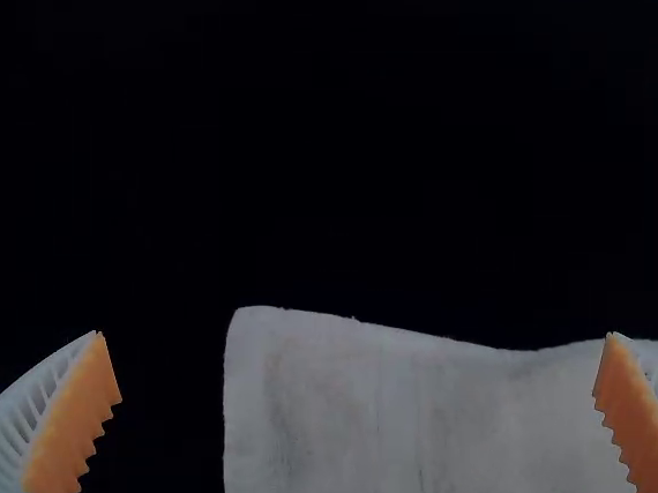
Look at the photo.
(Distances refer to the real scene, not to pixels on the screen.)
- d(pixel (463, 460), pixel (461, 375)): 38mm
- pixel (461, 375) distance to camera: 262mm
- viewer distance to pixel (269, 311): 266mm
